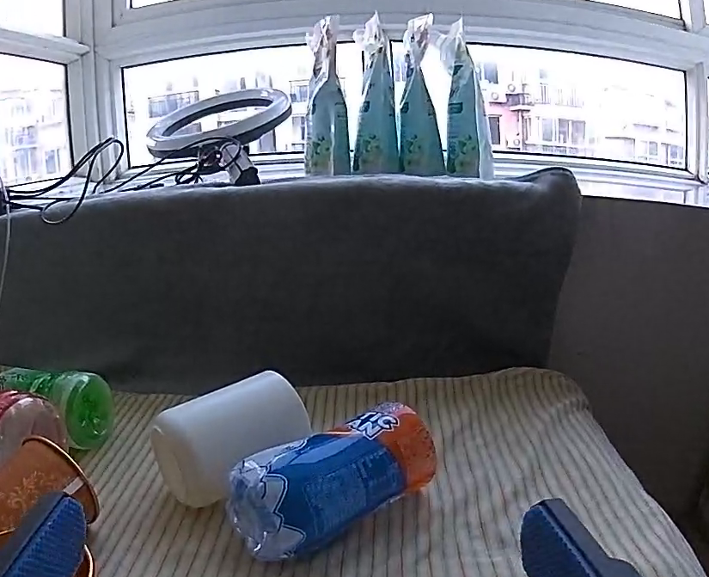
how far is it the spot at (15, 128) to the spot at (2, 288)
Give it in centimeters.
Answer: About 67.1cm.
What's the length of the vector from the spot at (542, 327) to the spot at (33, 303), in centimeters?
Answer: About 56.9cm.
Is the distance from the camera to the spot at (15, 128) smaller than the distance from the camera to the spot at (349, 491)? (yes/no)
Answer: No.
